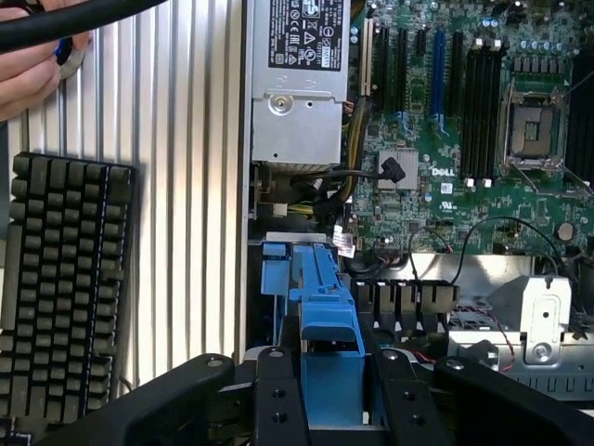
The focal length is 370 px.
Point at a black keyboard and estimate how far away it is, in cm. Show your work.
Position in the image: (69, 229)
Endpoints: (52, 422), (74, 159)
Span in pixels = sqrt((74 - 52)^2 + (422 - 159)^2) = 264 px
Actual span: about 29.1 cm
Distance = focal length * actual span / span in pixels = 370 * 29.1 / 264 = 40.8 cm
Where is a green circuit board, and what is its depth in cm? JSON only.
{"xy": [442, 202], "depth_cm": 41.9}
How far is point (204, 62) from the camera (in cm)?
41.2
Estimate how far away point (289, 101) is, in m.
0.255
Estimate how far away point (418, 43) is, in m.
0.397
